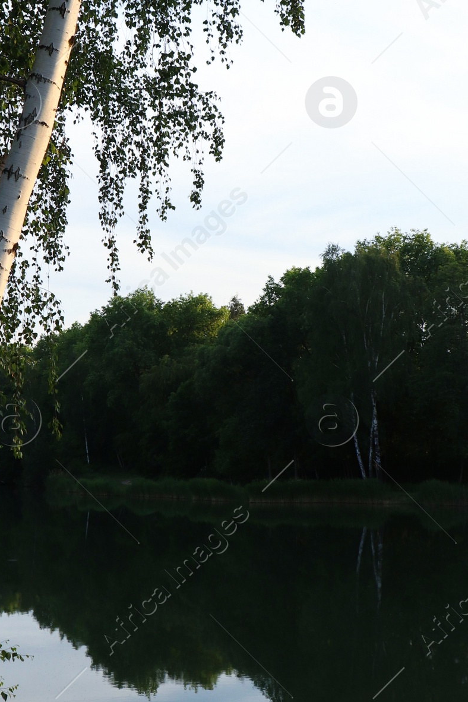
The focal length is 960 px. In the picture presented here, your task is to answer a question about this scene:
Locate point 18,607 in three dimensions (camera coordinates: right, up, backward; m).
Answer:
(-3.74, -4.40, -16.77)

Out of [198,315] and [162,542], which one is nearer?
[162,542]

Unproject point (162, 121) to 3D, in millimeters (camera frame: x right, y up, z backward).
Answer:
(-500, 1610, -6570)

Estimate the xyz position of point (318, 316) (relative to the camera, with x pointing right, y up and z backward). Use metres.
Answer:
(3.29, 1.39, -38.01)

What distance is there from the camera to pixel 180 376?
172ft

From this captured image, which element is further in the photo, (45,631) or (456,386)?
(456,386)

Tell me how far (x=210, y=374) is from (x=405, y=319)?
44.5 feet

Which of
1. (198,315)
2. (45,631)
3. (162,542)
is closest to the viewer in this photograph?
(45,631)

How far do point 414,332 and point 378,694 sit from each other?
26.9 m

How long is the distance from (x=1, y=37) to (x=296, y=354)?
4105cm

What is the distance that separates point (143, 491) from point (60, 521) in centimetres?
1176

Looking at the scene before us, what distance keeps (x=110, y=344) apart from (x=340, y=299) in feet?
78.2

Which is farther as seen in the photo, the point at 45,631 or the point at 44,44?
the point at 45,631

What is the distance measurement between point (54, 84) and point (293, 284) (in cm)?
4347

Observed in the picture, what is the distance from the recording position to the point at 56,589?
741 inches

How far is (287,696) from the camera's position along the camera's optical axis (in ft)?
38.0

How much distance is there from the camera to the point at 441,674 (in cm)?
1244

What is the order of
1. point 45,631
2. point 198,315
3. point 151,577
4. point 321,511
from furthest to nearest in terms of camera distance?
point 198,315, point 321,511, point 151,577, point 45,631

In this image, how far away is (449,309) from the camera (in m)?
38.3

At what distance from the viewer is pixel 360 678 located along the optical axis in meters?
12.3

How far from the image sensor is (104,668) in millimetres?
12735

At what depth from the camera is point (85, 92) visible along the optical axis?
6395mm

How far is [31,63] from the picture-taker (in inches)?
197
